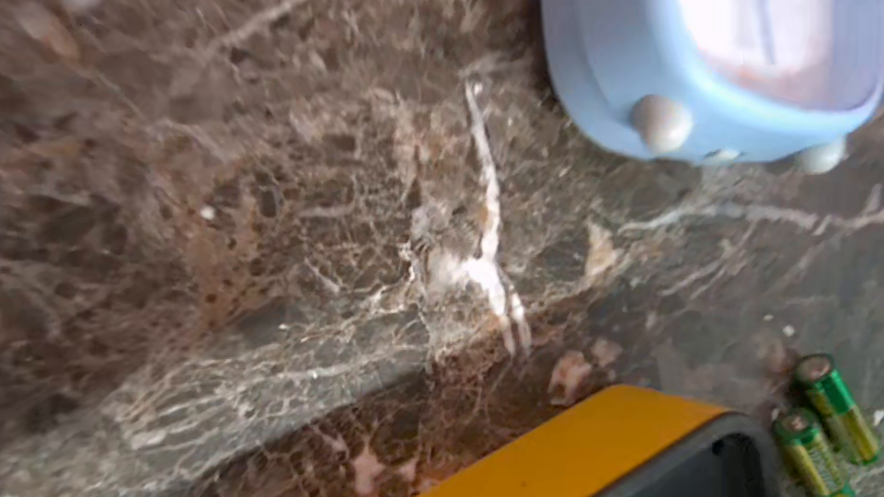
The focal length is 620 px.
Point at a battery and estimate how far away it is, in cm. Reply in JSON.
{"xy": [855, 439], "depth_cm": 23.2}
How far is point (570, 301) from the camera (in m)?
0.185
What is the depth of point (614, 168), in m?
0.188
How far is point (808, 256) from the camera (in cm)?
23.1
